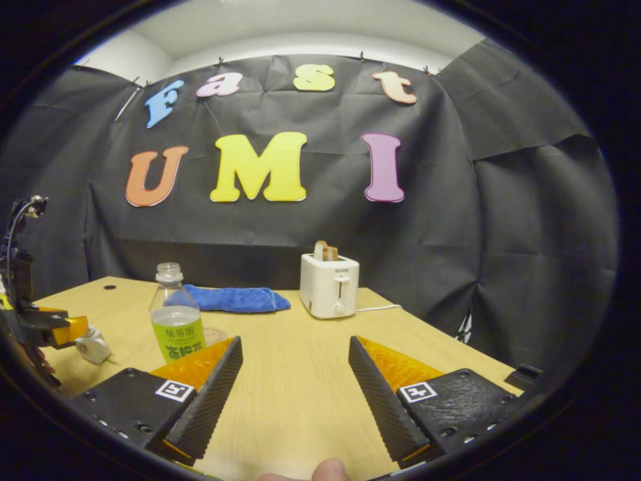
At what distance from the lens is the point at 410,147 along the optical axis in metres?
0.764

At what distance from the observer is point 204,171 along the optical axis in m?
0.697

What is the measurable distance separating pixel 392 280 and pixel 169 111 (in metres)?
1.375

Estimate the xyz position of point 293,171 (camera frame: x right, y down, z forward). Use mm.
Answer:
(-92, -280, 726)

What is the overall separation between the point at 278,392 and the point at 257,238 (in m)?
0.567

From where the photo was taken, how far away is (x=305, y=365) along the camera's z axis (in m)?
0.302

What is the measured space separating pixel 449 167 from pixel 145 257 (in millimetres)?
1341

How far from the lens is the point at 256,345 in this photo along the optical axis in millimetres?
355

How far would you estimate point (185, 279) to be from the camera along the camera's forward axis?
0.684m

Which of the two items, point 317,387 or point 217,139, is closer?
point 317,387

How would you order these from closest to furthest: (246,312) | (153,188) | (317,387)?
(317,387) < (246,312) < (153,188)

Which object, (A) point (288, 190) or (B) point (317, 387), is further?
(A) point (288, 190)

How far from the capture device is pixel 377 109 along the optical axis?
0.782m

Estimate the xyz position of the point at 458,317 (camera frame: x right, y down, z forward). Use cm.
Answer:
(60.6, 36.6, 73.2)

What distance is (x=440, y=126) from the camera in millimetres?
757

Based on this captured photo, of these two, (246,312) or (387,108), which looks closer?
(246,312)

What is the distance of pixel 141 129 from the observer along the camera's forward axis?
2.218 feet

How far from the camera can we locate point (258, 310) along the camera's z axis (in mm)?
519

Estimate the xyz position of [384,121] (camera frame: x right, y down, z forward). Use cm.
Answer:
(29.0, -58.3, 77.6)

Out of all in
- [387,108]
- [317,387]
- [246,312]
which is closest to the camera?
[317,387]

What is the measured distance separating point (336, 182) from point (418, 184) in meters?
0.330

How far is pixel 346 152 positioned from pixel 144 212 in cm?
86.1

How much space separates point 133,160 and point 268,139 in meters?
0.690
